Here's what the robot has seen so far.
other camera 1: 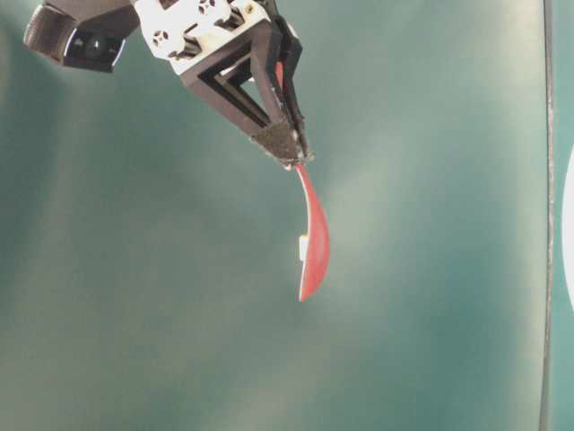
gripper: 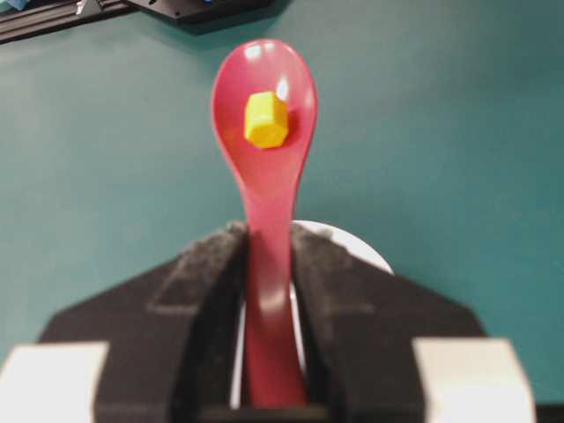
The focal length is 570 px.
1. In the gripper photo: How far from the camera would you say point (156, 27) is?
Looks like 59.5 centimeters.
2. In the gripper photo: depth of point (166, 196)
About 48.5 centimeters from the camera.
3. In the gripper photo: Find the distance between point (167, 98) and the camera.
About 54.3 centimeters.
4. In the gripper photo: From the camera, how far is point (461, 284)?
It's roughly 41.1 centimeters from the lens.
